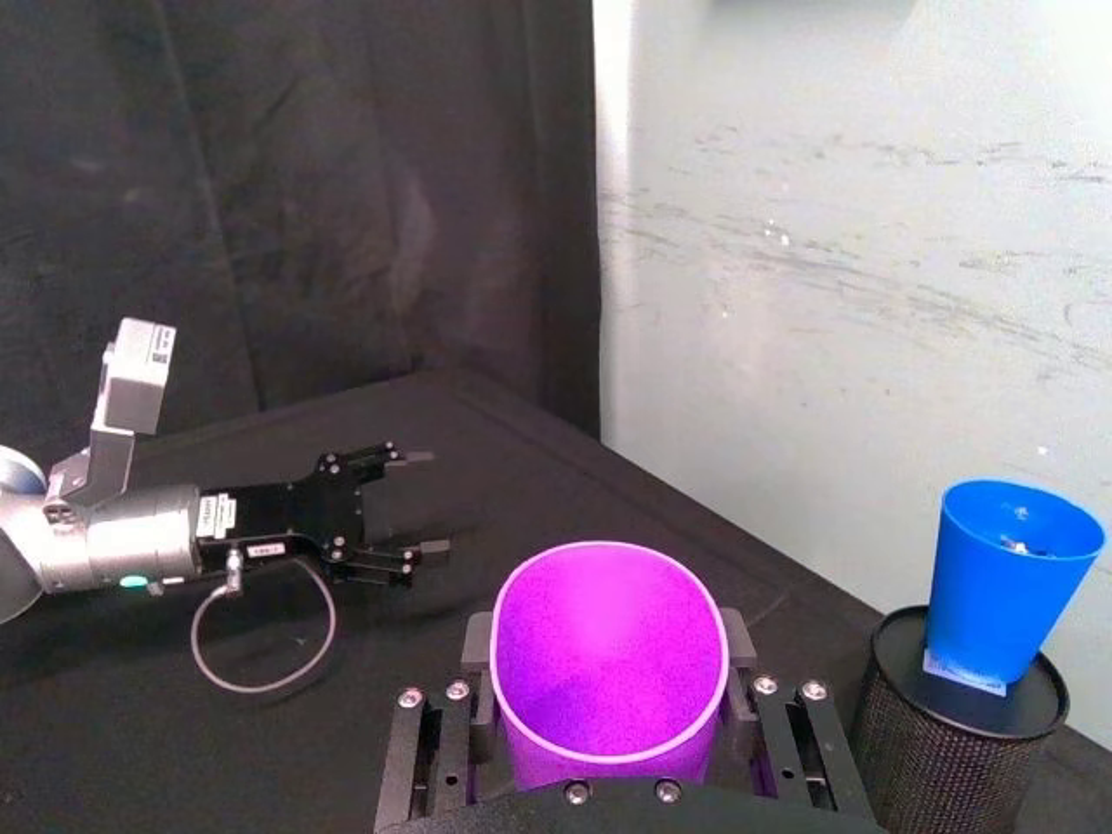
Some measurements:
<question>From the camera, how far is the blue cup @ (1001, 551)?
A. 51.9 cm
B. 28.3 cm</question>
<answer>B.</answer>
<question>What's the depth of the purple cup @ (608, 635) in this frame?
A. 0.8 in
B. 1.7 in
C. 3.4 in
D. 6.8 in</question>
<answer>D.</answer>
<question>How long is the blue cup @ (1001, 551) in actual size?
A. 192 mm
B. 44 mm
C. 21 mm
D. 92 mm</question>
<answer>D.</answer>
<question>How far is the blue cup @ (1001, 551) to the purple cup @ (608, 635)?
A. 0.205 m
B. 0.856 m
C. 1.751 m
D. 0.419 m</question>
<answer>A.</answer>
